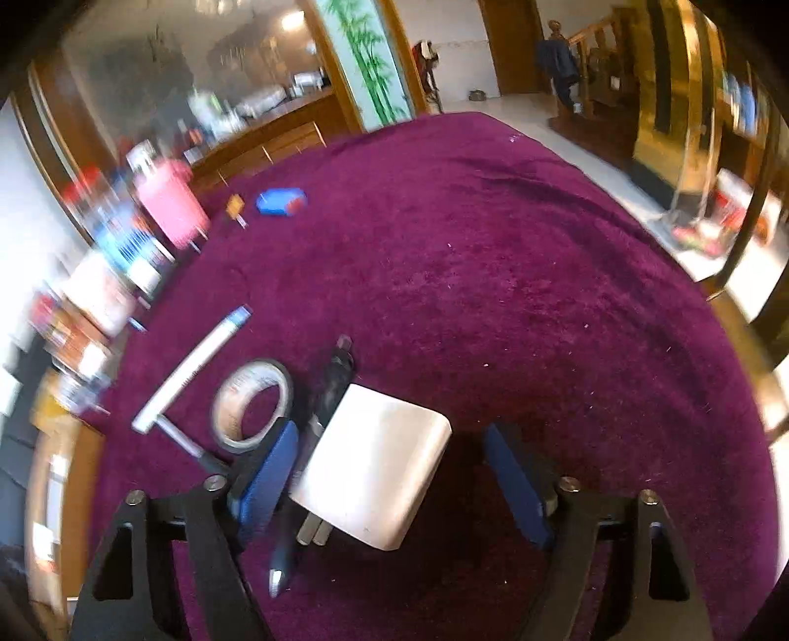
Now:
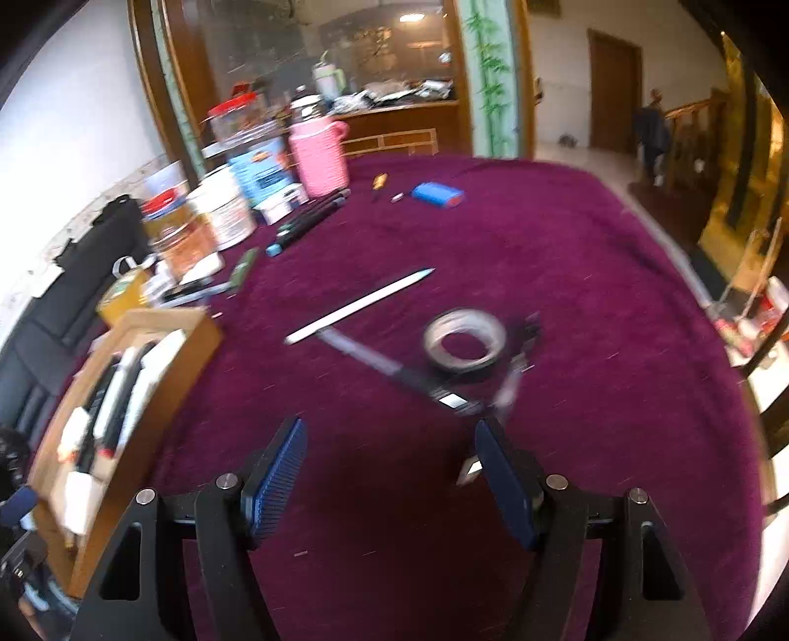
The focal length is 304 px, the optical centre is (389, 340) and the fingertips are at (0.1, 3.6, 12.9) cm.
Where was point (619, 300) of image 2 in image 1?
[498, 266]
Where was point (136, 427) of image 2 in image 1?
[62, 538]
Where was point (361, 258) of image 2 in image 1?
[198, 310]
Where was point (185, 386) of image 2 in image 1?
[87, 492]
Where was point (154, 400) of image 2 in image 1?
[66, 511]
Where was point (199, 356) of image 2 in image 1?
[87, 463]
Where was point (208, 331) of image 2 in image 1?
[88, 436]
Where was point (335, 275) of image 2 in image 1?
[174, 341]
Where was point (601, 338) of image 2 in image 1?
[459, 344]
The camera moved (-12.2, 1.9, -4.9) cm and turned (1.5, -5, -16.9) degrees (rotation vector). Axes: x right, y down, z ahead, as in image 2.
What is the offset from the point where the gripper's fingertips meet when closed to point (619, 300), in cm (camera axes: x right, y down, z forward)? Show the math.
Match in image 1: (498, 266)
Lens distortion: too large to triangulate
Depth by eye ≈ 22.5 cm
Right of the camera ≈ 21.8 cm
Down from the camera ≈ -3.8 cm
Offset = (right, down, depth) - fingertips = (21.8, -3.8, 22.5) - (0.1, 3.6, 12.9) = (21.7, -7.4, 9.6) cm
Between the fingers? no
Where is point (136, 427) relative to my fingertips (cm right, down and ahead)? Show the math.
Match in image 1: (62, 538)
Lens distortion: too large to triangulate
Depth by eye ≈ 15.9 cm
Right of the camera ≈ -18.8 cm
Down from the camera ≈ 6.5 cm
Offset = (right, down, depth) - fingertips = (-18.8, 6.5, 15.9) - (0.1, 3.6, 12.9) = (-18.9, 2.9, 3.0) cm
Between the fingers? no
